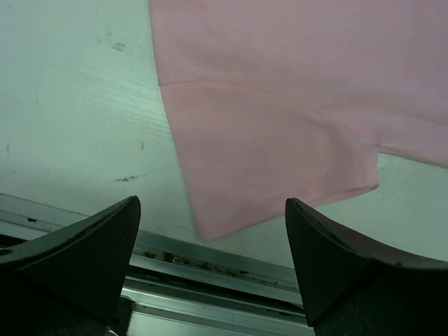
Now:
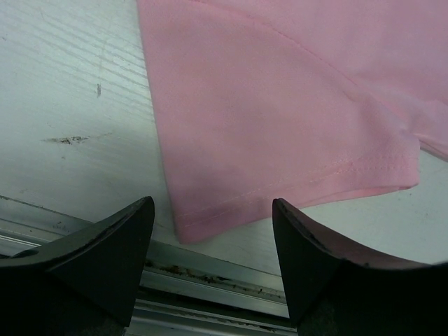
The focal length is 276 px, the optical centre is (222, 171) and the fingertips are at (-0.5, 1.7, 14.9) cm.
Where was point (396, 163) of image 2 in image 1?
[358, 170]
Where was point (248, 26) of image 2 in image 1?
[233, 91]
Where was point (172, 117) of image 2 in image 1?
[189, 156]
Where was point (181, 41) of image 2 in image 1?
[190, 107]
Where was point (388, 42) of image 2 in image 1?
[346, 79]
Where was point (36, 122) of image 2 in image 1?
[107, 170]
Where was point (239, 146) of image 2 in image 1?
[239, 170]
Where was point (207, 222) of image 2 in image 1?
[222, 227]
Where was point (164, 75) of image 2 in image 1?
[181, 130]
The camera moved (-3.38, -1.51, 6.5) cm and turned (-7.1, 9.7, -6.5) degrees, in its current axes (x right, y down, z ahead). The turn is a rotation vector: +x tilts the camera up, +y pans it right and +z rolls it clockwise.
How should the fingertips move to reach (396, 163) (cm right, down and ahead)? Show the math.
In image 1: (358, 170)
Lens distortion: small
Without the rotation = (358, 170) rotated by (7.1, -9.7, 6.5) degrees = (306, 149)
Disparity in x = 306 − 396 = -90 px
Pixels from centre = 306 − 222 = 84 px
Depth = (focal length × move right − pixels from centre × move ahead) ÷ disparity = (276 × (-3.38) − 84 × 6.5) ÷ (-90) = (-932.88 − 546) ÷ (-90) = -1478.88 ÷ (-90) = 16.4 cm
Right of the camera ≈ 10.5 cm
Down from the camera ≈ -0.5 cm
Offset = (right, down, depth) − fingertips = (10.5, -0.5, 16.4) − (-0.5, 1.7, 14.9) = (11.0, -2.2, 1.5) cm
Between the fingers? no
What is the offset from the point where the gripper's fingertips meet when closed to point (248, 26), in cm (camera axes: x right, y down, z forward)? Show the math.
In image 1: (233, 91)
Lens distortion: small
Without the rotation = (233, 91) rotated by (7.1, -9.7, 6.5) degrees = (197, 51)
Disparity in x = 197 − 248 = -51 px
Pixels from centre = 197 − 222 = -25 px
Depth = (focal length × move right − pixels from centre × move ahead) ÷ disparity = (276 × (-3.38) − (-25) × 6.5) ÷ (-51) = (-932.88 − (-162.5)) ÷ (-51) = -770.38 ÷ (-51) = 15.1 cm
Right of the camera = (x − centre x) × depth ÷ focal length = (248 − 222) × 15.1 ÷ 276 = 1.4 cm
Down from the camera = (y − centre y) × depth ÷ focal length = (26 − 171) × 15.1 ÷ 276 = -7.9 cm
Offset = (right, down, depth) − fingertips = (1.4, -7.9, 15.1) − (-0.5, 1.7, 14.9) = (1.9, -9.6, 0.2) cm
Between the fingers? no
